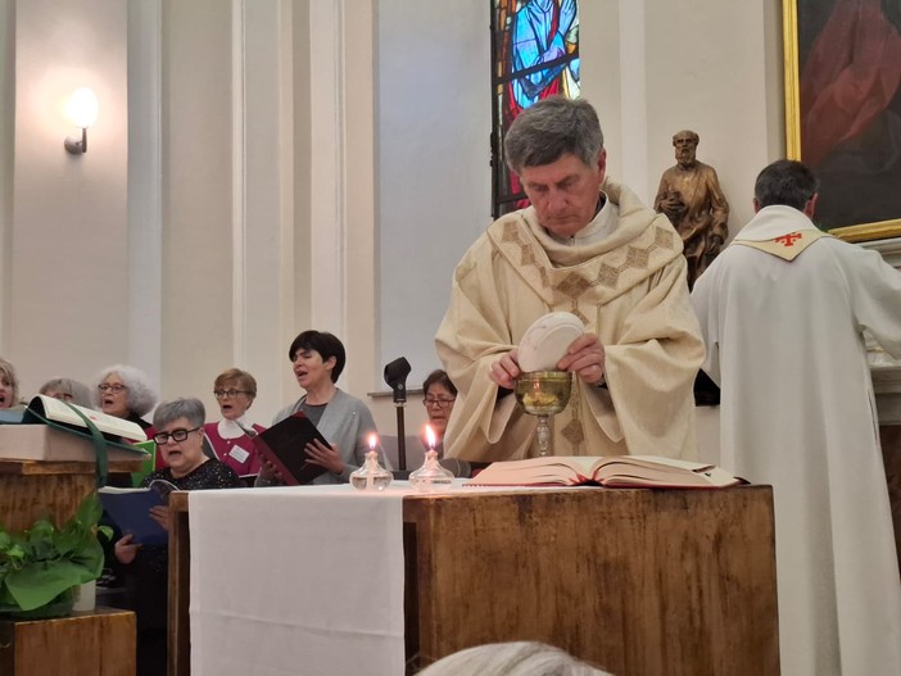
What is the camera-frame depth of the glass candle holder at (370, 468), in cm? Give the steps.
Opposite edges: (349, 476), (392, 476)
Real size across the view: about 8.7 cm
Apparent size = 392 - 349 = 43 px
Focal length: about 1220 px
Depth = focal length * real size / apparent size = 1220 * 8.7 / 43 = 246.8 cm
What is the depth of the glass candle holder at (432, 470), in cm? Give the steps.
Opposite edges: (409, 478), (455, 478)
Real size across the view: about 9.3 cm
Apparent size = 455 - 409 = 46 px
Depth = focal length * real size / apparent size = 1220 * 9.3 / 46 = 246.7 cm
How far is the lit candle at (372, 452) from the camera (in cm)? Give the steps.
Opposite edges: (373, 433), (372, 488)
Real size across the view: about 11.3 cm
Apparent size = sqrt((373 - 372)^2 + (488 - 433)^2) = 55 px
Depth = focal length * real size / apparent size = 1220 * 11.3 / 55 = 250.7 cm
